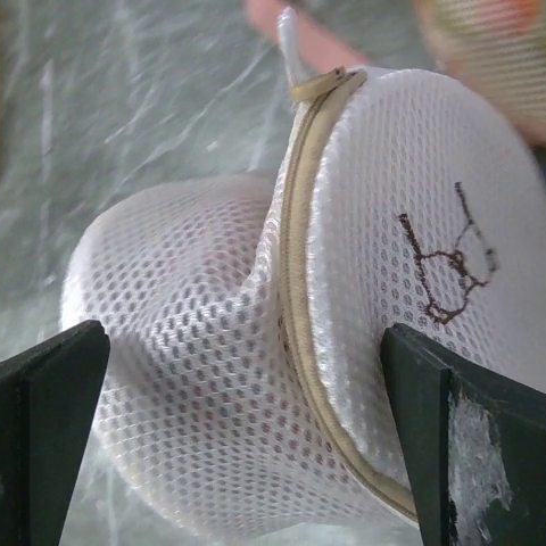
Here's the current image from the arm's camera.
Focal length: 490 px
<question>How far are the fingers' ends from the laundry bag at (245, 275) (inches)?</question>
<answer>0.7</answer>
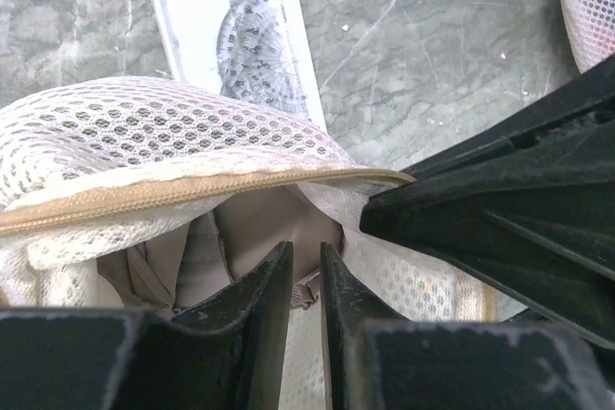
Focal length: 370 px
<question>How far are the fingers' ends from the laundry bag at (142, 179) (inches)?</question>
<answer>2.8</answer>
